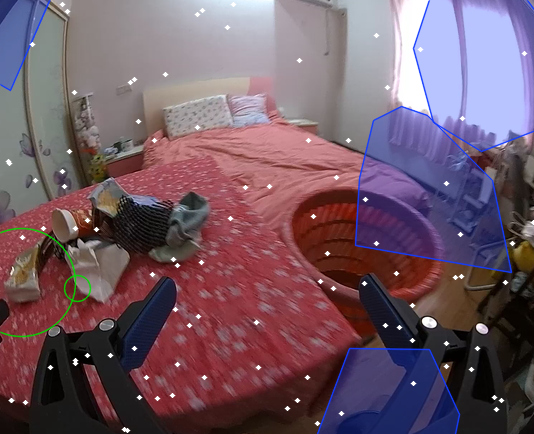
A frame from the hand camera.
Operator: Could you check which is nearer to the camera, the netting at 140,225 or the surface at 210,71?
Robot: the netting at 140,225
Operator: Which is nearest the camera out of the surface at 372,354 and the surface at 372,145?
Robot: the surface at 372,354
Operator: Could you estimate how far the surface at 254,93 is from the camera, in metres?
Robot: 2.21 m
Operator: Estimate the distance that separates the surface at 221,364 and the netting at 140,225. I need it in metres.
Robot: 0.20 m
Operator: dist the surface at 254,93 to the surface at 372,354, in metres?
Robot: 2.54 m
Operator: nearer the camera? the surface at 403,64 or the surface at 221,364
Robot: the surface at 221,364
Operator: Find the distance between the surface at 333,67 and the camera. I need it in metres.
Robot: 2.51 m
